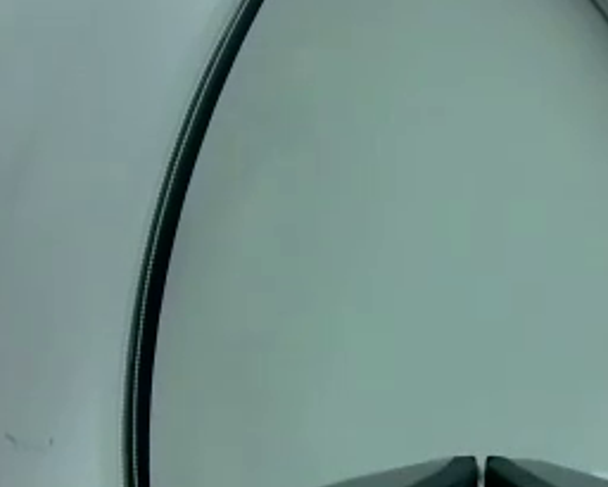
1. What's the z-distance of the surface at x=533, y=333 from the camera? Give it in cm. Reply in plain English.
In this image, the depth of the surface at x=533, y=333 is roughly 65.3 cm.
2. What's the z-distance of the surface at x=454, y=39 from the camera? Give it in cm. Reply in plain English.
In this image, the depth of the surface at x=454, y=39 is roughly 69.4 cm.
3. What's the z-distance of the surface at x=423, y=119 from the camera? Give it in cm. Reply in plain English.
In this image, the depth of the surface at x=423, y=119 is roughly 63.1 cm.
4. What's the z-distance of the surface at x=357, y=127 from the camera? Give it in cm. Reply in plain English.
In this image, the depth of the surface at x=357, y=127 is roughly 58.4 cm.
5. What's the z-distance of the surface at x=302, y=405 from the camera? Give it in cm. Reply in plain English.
In this image, the depth of the surface at x=302, y=405 is roughly 48.8 cm.
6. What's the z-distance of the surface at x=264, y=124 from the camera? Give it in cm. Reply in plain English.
In this image, the depth of the surface at x=264, y=124 is roughly 53.6 cm.
